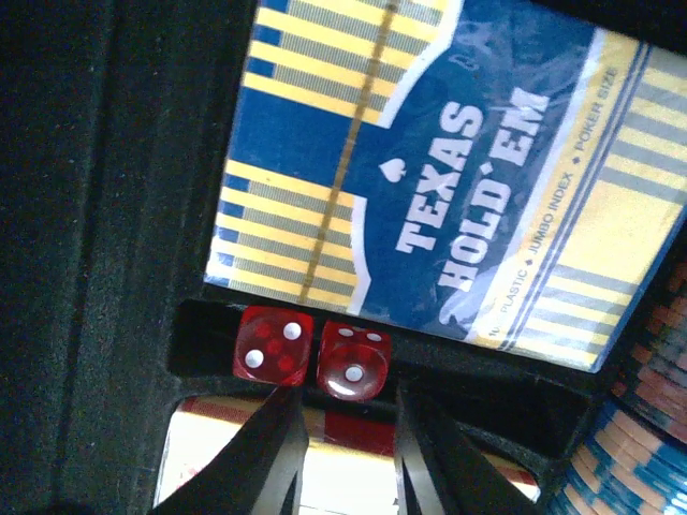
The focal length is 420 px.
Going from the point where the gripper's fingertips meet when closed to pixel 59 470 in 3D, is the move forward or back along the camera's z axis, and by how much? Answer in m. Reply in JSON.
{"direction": "forward", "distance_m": 0.022}

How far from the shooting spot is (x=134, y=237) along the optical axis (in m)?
0.10

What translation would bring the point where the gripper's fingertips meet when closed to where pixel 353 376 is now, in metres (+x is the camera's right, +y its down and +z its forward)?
(0.001, -0.007, 0.001)

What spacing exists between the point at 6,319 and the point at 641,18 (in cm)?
14.7

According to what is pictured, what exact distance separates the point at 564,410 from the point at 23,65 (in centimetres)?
14.5

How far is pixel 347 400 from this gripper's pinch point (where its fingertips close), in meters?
0.009

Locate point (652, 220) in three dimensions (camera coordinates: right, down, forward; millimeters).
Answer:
(61, -7, 83)

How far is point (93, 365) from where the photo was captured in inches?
4.27

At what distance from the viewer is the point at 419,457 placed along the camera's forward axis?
71 mm

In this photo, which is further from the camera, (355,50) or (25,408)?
(25,408)

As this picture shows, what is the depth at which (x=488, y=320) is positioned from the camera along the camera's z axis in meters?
0.09

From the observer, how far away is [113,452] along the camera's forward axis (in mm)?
116

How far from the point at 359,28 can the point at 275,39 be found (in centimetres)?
1.4

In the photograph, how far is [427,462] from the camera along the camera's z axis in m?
0.07

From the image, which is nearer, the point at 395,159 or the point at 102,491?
the point at 395,159

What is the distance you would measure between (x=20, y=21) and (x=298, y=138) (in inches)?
2.47

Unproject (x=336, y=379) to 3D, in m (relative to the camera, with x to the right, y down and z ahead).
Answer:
(-0.002, 0.028, 0.096)

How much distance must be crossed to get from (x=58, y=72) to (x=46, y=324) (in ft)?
0.19

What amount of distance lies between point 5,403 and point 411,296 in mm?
108

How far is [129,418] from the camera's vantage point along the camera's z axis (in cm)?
11.2

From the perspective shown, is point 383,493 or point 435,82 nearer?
point 435,82

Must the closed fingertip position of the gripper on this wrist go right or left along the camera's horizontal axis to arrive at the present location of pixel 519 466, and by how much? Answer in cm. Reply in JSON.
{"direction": "right", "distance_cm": 4.4}

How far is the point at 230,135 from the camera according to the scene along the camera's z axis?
7.7 centimetres

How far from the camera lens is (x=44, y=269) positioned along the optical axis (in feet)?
0.32

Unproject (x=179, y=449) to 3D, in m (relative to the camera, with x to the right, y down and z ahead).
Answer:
(-0.038, 0.044, 0.096)
